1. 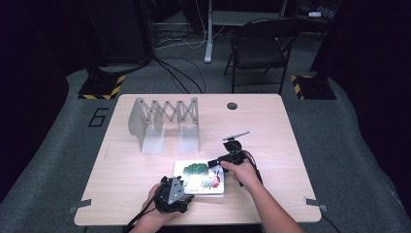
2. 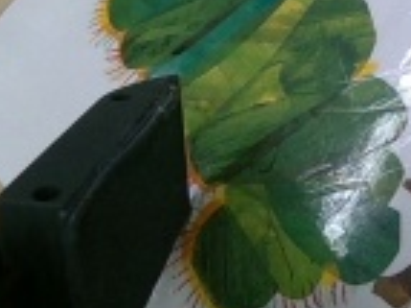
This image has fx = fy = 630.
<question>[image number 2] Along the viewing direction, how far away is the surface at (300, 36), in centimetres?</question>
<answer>9.9 cm</answer>
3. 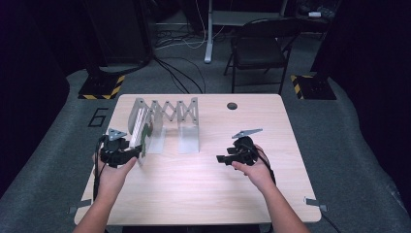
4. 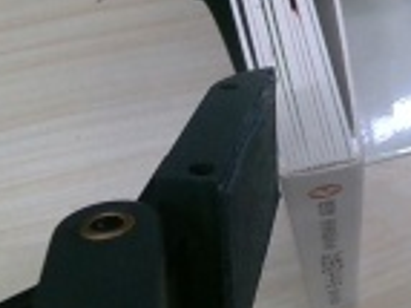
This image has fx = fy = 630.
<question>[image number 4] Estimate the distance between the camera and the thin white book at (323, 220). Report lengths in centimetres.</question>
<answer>13.6 cm</answer>
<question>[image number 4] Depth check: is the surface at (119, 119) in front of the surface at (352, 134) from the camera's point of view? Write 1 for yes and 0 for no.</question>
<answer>0</answer>
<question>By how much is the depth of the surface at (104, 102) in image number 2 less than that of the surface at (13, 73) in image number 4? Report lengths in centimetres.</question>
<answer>20.9 cm</answer>
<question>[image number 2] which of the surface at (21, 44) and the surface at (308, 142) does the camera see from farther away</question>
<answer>The surface at (21, 44)</answer>
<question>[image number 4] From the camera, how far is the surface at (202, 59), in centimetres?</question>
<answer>28.5 cm</answer>
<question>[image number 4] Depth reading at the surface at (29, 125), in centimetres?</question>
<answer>28.7 cm</answer>
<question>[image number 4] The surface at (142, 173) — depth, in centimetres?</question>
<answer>26.7 cm</answer>
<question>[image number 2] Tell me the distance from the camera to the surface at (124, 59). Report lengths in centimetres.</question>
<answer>12.3 cm</answer>
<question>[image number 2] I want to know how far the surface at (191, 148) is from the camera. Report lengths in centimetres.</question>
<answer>10.3 cm</answer>
